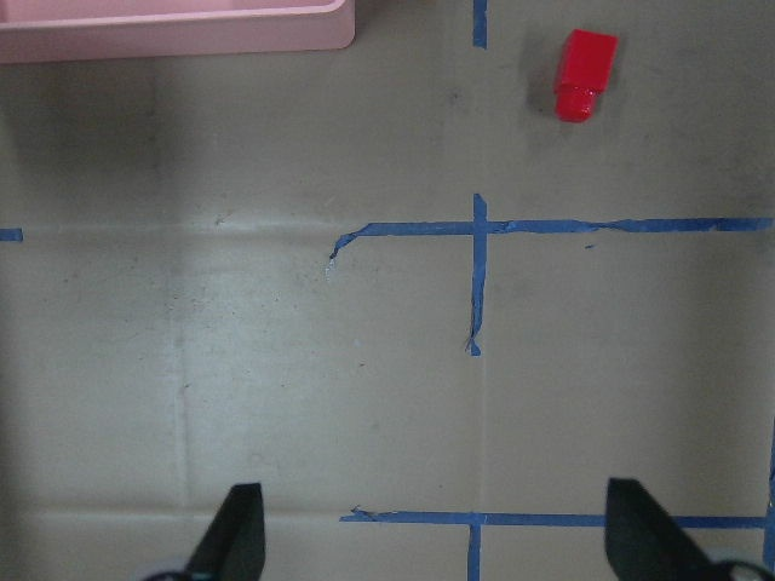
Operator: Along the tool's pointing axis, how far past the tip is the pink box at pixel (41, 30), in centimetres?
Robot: 21.6 centimetres
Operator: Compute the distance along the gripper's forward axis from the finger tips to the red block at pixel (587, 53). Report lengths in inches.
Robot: 9.9 inches
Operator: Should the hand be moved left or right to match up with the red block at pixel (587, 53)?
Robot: right
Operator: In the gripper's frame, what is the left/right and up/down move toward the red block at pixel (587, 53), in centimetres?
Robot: 12.4 centimetres to the right, 19.4 centimetres up
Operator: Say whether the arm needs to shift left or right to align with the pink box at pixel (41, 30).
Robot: left
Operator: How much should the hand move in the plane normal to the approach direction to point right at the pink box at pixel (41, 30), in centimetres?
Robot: 23.3 centimetres to the left, 20.0 centimetres up
